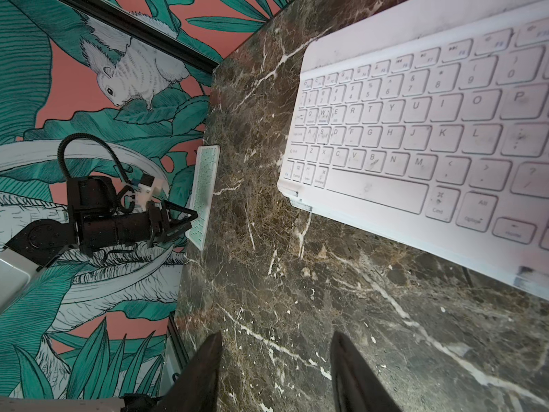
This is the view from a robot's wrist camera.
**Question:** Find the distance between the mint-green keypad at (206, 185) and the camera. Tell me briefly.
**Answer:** About 57.7cm from the camera.

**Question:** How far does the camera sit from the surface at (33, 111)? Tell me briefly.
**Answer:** 50.1cm.

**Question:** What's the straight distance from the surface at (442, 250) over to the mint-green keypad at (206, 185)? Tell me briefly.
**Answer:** Roughly 52.0cm in a straight line.

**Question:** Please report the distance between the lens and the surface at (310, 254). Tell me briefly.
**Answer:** Looks like 28.3cm.

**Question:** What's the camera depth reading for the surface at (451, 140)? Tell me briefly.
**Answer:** About 13.8cm.

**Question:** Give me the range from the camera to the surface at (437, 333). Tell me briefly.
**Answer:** Depth: 17.1cm.

